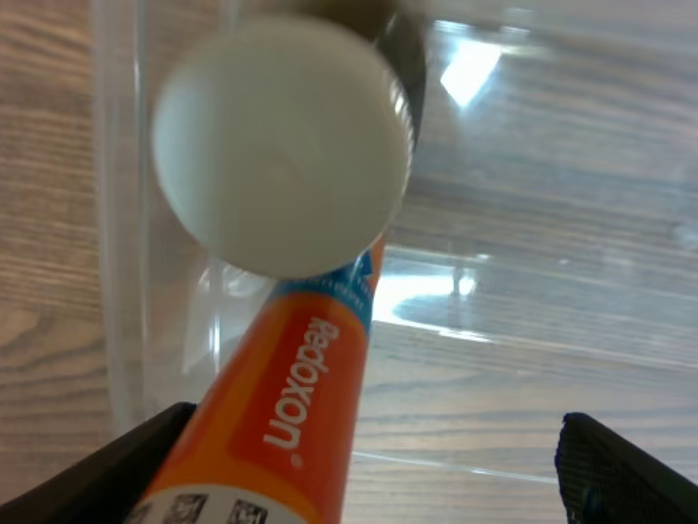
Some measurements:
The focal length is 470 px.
**Question:** Q: how far are the fingertips from the orange Redoxon tube @ (253, 470) in cm? Tell me briefly.
**Answer:** Approximately 3.4 cm.

**Question:** Robot, is the container @ (612, 286) under 7 cm from your finger tips?
**Answer:** nope

